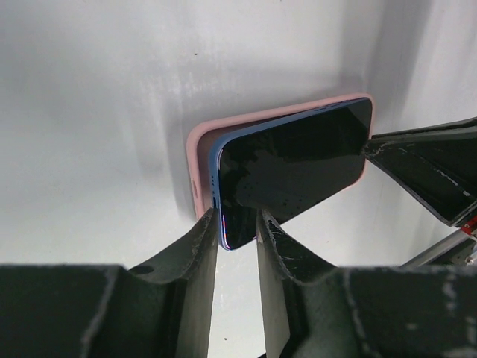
> What's the z-distance of the pink phone case near (194, 153) from the camera?
(a) 41 mm
(b) 81 mm
(c) 161 mm
(c)
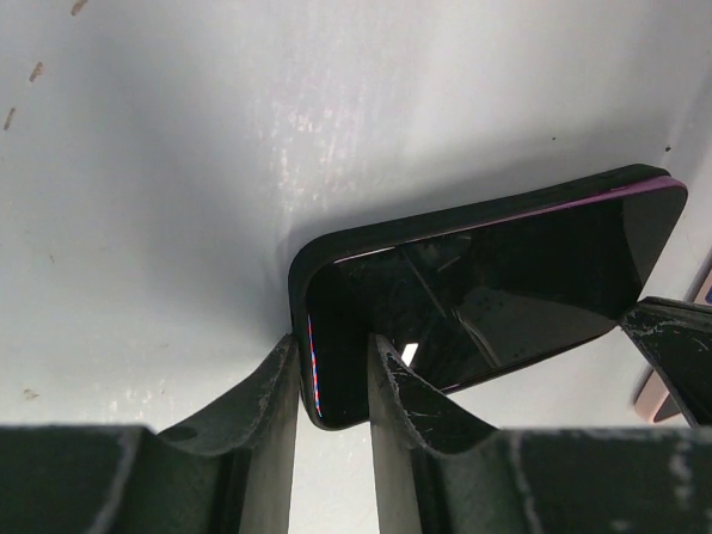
> What's the z-distance of the black phone case near (304, 258) from the camera?
(a) 81 mm
(b) 136 mm
(b)
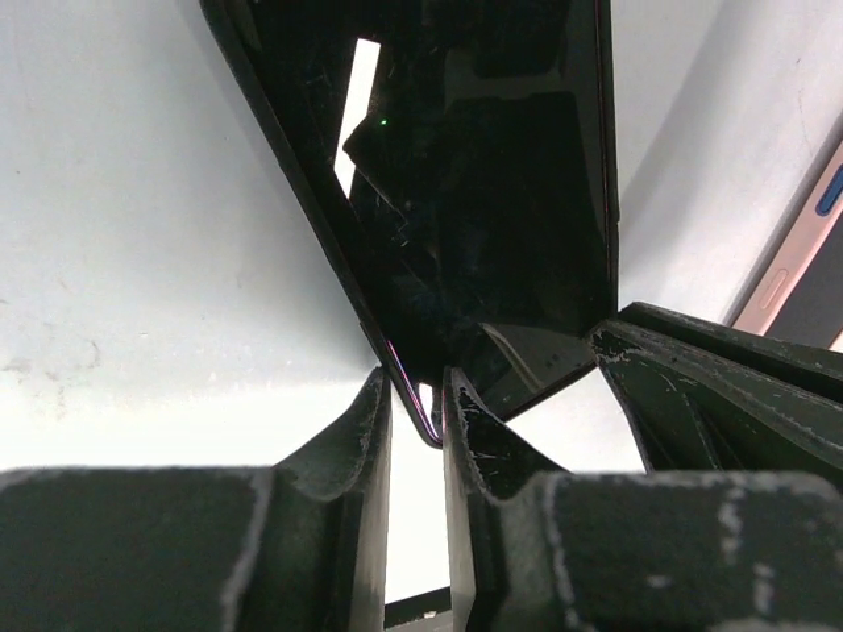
> What's the z-distance of the phone near (501, 198) from the camera?
(a) 28 mm
(b) 133 mm
(c) 61 mm
(d) 13 mm
(b)
